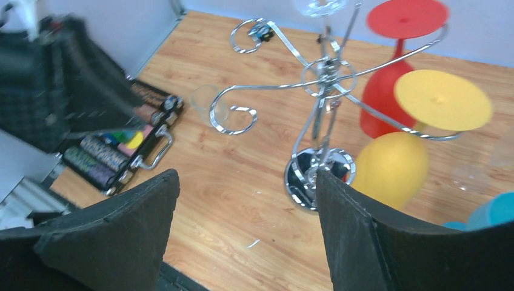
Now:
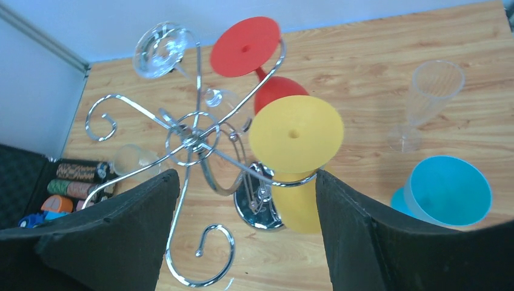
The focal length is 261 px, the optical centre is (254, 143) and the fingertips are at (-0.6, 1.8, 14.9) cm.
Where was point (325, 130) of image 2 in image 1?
[469, 106]
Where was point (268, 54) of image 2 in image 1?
[430, 29]
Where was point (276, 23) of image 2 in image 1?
[445, 9]
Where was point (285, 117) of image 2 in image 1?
[431, 86]
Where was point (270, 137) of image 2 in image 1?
[413, 96]
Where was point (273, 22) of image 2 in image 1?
[443, 7]
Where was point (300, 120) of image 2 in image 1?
[445, 92]
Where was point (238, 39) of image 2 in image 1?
[399, 10]
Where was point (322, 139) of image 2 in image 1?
[464, 112]
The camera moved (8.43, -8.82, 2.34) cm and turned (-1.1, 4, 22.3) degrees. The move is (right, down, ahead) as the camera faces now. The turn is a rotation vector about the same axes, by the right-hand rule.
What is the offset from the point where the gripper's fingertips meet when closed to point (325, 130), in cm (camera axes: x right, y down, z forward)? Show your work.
In image 1: (469, 106)
Lens distortion: small
Without the rotation = (469, 106) rotated by (1.1, -4, -22.3) degrees = (412, 31)
Shift in y = 31 - 130 = -99 px
Pixels from centre = 31 - 143 = -112 px
Depth = (focal length * move down - pixels from centre * move ahead) / shift = (261 * (-8.82) - (-112) * 2.34) / (-99) = (-2302.02 - (-262.08)) / (-99) = -2039.94 / (-99) = 20.6 cm
Right of the camera = (x - centre x) * depth / focal length = (325 - 254) * 20.6 / 261 = 5.6 cm
Down from the camera = (y - centre y) * depth / focal length = (130 - 143) * 20.6 / 261 = -1.0 cm
Offset = (right, down, depth) - fingertips = (5.6, -1.0, 20.6) - (-0.6, 1.8, 14.9) = (6.2, -2.8, 5.7) cm
Is that point where the fingertips would close? no
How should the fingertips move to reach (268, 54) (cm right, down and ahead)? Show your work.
In image 1: (430, 29)
Lens distortion: small
Without the rotation = (430, 29) rotated by (1.1, -4, -22.3) degrees = (352, -26)
Shift in x = 352 - 268 = 84 px
Pixels from centre = 352 - 254 = 98 px
Depth = (focal length * move right - pixels from centre * move ahead) / shift = (261 * 8.43 - 98 * 2.34) / 84 = (2200.23 - 229.32) / 84 = 1970.91 / 84 = 23.5 cm
Right of the camera = (x - centre x) * depth / focal length = (268 - 254) * 23.5 / 261 = 1.3 cm
Down from the camera = (y - centre y) * depth / focal length = (54 - 143) * 23.5 / 261 = -8.0 cm
Offset = (right, down, depth) - fingertips = (1.3, -8.0, 23.5) - (-0.6, 1.8, 14.9) = (1.9, -9.8, 8.6) cm
Is that point where the fingertips would close? no
